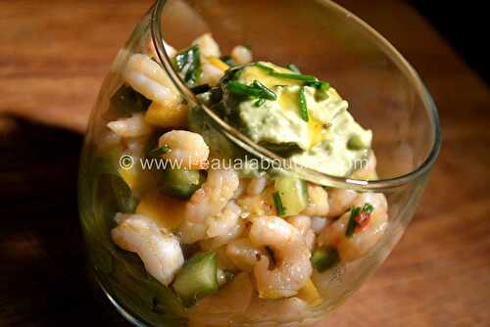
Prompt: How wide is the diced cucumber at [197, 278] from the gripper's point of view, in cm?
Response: About 1.0 cm across.

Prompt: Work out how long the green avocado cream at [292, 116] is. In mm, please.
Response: 46 mm.

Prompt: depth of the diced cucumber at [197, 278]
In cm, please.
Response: 26.6 cm or so.

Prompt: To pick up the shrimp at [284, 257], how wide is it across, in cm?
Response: About 1.5 cm.

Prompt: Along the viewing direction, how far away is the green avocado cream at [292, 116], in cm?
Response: Close to 28.9 cm.

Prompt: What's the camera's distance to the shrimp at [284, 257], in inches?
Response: The camera is 10.8 in from the shrimp at [284, 257].

